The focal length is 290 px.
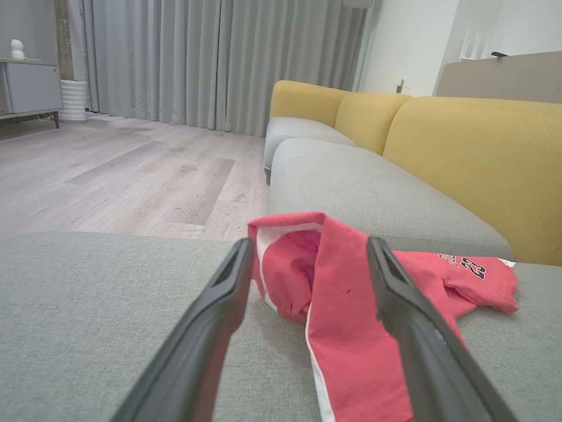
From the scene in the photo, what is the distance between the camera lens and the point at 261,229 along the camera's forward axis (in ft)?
0.748

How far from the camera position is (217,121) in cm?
354.3

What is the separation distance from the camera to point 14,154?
1729 mm

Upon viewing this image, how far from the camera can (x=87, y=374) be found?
0.192 meters

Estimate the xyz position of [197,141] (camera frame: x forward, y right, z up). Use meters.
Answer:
(2.758, -0.765, 0.641)

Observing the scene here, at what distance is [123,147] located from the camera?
86.87 inches

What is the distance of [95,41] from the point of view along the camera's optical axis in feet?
10.431

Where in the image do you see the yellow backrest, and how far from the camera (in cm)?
[519, 164], 69.1 cm

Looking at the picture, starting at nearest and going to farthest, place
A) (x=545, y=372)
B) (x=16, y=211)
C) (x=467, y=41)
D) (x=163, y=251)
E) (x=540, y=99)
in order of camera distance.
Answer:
(x=545, y=372) < (x=163, y=251) < (x=540, y=99) < (x=16, y=211) < (x=467, y=41)

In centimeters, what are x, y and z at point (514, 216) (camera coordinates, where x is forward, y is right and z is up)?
(67.8, 60.5, -1.3)

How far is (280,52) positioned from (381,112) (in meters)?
2.137

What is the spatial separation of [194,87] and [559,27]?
10.543 feet

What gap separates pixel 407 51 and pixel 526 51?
2.978ft

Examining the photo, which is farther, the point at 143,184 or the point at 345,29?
the point at 345,29

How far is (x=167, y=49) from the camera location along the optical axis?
3.241 m

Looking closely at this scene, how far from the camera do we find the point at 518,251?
2.127 feet

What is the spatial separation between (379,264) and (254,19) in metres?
3.744

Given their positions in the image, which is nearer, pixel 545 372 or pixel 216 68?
pixel 545 372
